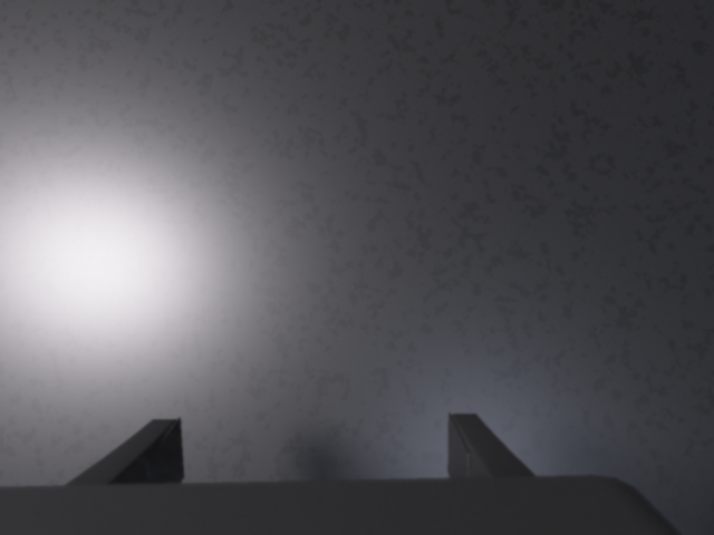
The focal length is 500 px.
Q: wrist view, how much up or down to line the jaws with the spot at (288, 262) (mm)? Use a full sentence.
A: Measured in the wrist cam image, the spot at (288, 262)'s vertical distance from the end effector's aim line is 43 mm up.
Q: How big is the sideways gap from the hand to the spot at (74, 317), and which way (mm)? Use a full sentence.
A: The off-center distance of the spot at (74, 317) from the gripper centerline is 95 mm left.
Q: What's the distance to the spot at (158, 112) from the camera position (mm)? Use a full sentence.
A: Looking through the camera, the spot at (158, 112) is about 200 mm away.
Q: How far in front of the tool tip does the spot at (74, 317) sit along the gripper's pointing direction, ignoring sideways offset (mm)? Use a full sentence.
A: Ignoring sideways offset, the spot at (74, 317) is ahead of the fingertips along the tool axis by 57 mm.
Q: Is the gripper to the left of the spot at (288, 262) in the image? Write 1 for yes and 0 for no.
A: 0
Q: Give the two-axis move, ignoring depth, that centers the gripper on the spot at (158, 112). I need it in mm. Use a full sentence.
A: The planar move that aligns the end effector with the spot at (158, 112) is 67 mm left and 102 mm up.
